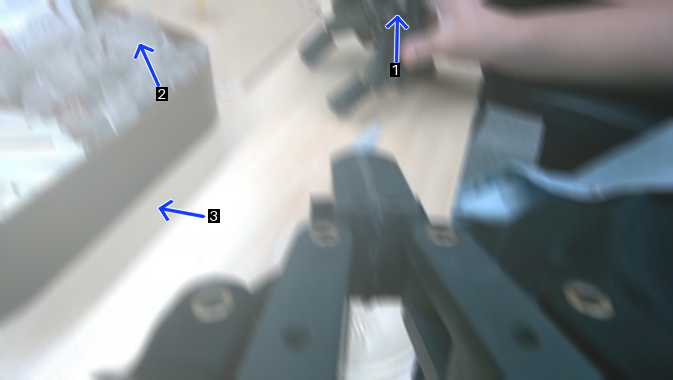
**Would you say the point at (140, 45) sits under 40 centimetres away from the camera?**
Yep.

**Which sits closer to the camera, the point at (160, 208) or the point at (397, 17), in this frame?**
point at (160, 208)

